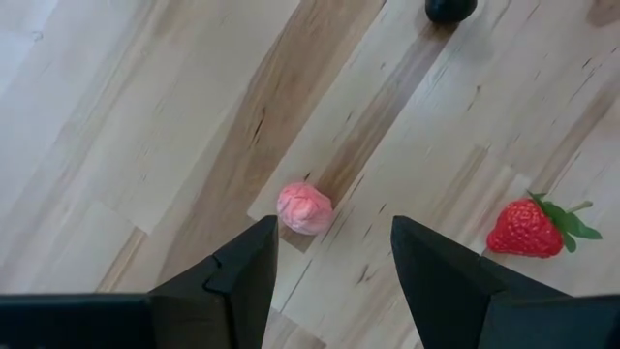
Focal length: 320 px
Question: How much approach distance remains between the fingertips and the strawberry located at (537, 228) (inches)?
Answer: 1.7 in

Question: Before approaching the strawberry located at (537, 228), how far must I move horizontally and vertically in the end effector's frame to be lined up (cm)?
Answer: Right: 10.5 cm, down: 2.3 cm

